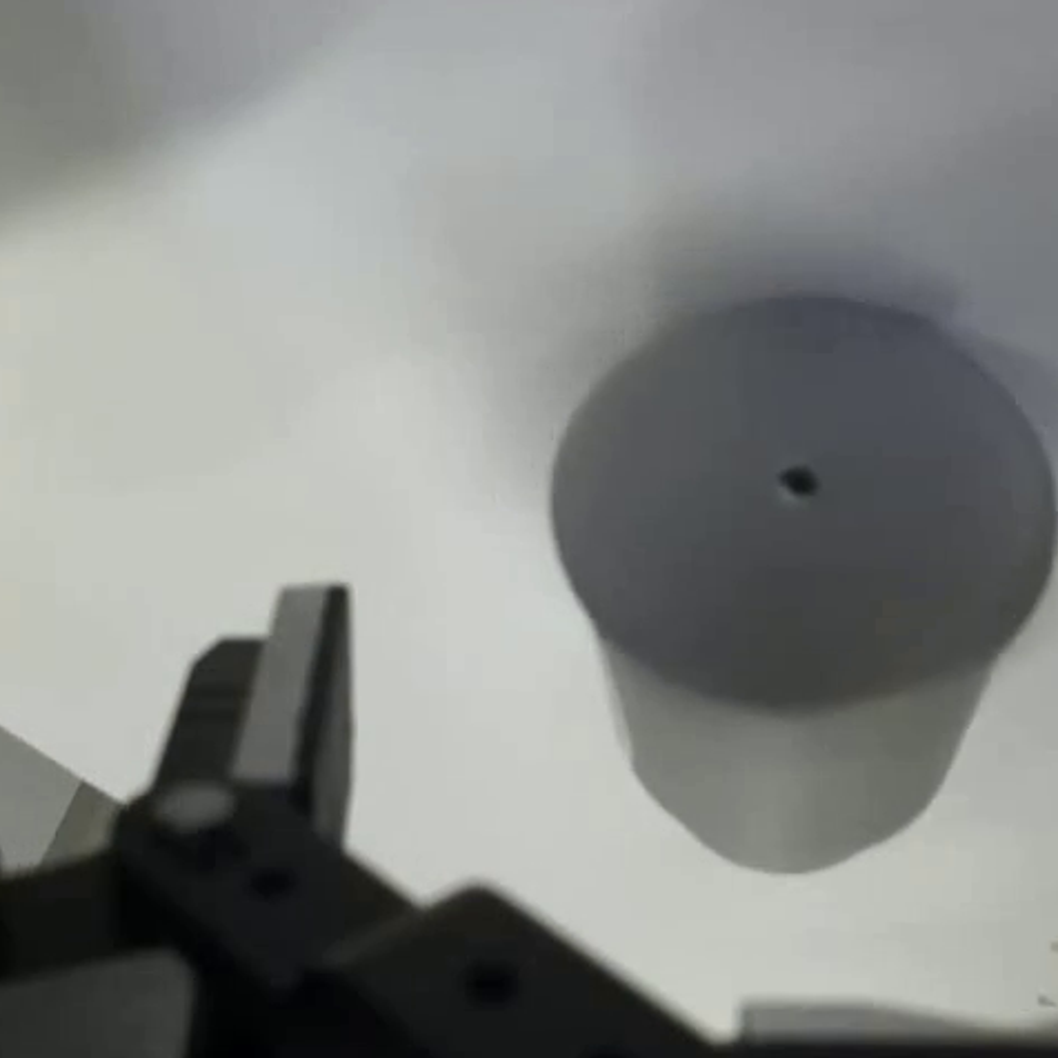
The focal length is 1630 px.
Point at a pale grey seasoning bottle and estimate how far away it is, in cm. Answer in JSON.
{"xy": [803, 594], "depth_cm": 14.6}
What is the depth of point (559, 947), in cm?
9.4
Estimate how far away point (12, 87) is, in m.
0.171
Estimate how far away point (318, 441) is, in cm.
20.8
